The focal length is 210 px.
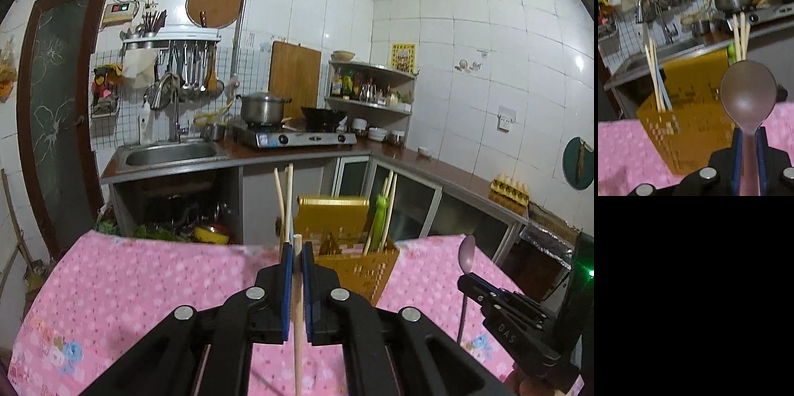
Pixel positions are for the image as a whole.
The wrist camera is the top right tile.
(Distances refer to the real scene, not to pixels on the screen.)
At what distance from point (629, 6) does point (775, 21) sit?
972mm

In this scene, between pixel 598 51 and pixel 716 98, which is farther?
pixel 598 51

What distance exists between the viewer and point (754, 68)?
0.122 metres

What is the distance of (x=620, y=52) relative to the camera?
5.014 feet

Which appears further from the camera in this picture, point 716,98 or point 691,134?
point 716,98

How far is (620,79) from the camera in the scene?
1016 mm

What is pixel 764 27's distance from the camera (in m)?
1.006

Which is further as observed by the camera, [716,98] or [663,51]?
[663,51]

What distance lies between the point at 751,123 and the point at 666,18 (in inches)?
57.11

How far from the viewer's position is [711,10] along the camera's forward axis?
4.758 ft

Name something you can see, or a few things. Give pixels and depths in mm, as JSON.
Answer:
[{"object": "brownish spoon", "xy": [748, 90], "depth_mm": 123}, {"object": "utensil holder", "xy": [694, 124], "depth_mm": 260}]

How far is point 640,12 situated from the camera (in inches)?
44.41

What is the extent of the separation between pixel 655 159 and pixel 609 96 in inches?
57.19

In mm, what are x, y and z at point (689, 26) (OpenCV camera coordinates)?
(-61, -509, 1440)

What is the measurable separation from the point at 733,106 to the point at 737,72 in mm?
21

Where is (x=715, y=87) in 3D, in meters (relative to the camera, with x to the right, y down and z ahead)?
(0.028, -0.016, 0.308)

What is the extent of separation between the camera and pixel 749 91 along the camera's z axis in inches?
4.82

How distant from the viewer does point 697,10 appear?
1.438m
